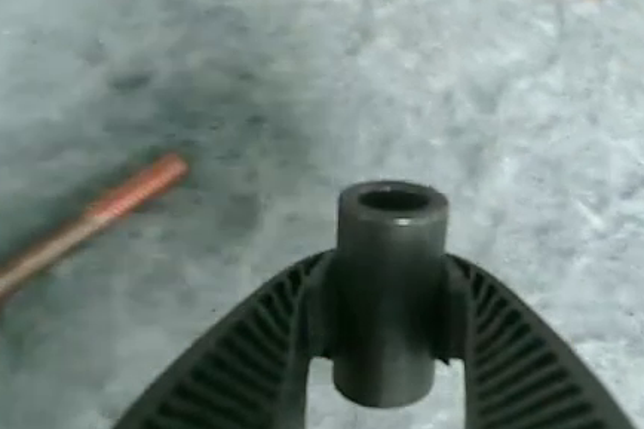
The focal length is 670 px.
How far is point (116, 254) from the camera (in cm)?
19.7
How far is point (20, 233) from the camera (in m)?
0.195
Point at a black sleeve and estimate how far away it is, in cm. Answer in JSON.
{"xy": [391, 281], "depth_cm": 11.1}
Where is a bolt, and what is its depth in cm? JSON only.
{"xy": [57, 241], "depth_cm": 19.0}
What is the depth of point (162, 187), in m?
0.202
